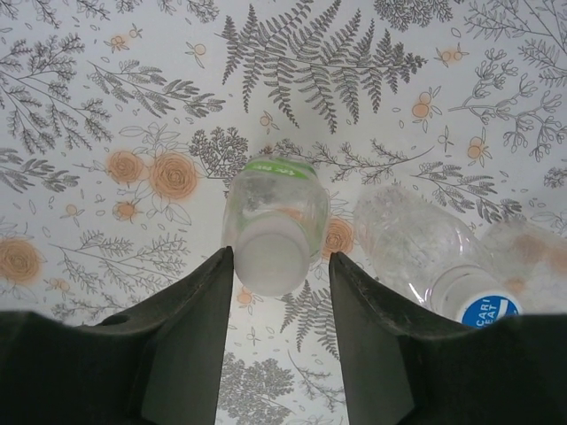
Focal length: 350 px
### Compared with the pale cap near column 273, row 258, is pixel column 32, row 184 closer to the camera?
no

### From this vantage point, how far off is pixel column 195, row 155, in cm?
about 29.2 cm

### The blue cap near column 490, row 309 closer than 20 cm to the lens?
yes

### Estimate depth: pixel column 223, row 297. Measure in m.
about 0.125 m

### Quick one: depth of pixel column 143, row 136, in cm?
about 28.8 cm

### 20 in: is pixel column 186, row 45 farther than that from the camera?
no

